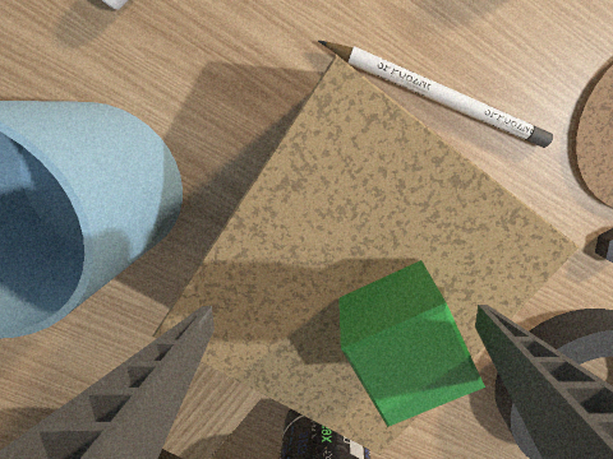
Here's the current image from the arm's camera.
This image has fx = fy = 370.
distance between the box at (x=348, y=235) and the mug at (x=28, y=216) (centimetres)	17.8
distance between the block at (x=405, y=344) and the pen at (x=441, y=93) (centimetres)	12.9
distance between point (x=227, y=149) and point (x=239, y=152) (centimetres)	0.6
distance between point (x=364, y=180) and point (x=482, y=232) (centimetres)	4.9
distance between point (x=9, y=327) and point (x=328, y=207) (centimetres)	12.8
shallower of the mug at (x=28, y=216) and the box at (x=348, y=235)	box
